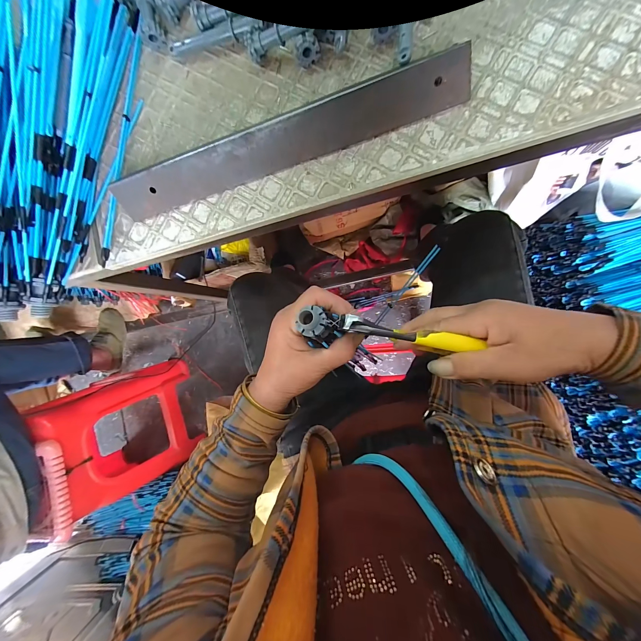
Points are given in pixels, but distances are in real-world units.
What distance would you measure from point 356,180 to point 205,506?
33.5 cm

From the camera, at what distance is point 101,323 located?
969 millimetres

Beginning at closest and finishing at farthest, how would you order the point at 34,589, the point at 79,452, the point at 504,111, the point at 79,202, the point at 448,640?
the point at 448,640
the point at 504,111
the point at 79,202
the point at 79,452
the point at 34,589

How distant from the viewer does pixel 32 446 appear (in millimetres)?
643

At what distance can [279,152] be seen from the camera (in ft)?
0.772

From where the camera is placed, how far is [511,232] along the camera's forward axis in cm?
36.6

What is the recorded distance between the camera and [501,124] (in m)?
0.213

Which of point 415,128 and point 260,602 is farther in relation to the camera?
point 415,128

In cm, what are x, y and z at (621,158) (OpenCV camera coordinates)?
(52.8, -28.5, 47.5)

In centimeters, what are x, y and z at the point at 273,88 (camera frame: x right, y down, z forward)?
(-4.2, -21.1, 24.6)

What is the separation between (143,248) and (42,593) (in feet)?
5.152

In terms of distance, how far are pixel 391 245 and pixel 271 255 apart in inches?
15.91

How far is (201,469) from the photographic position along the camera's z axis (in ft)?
0.889

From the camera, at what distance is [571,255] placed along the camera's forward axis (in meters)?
0.545

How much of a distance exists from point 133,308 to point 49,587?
43.92 inches

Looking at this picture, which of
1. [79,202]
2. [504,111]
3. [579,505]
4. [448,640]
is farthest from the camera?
[79,202]

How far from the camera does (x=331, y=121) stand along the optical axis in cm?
22.3

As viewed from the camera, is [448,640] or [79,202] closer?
[448,640]

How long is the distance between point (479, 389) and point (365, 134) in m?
0.297

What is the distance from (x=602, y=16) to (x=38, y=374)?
1.243 meters

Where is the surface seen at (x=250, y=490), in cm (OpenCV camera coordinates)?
(-7.2, 17.4, 27.8)

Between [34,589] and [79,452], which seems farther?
[34,589]

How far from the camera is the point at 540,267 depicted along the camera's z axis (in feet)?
2.094
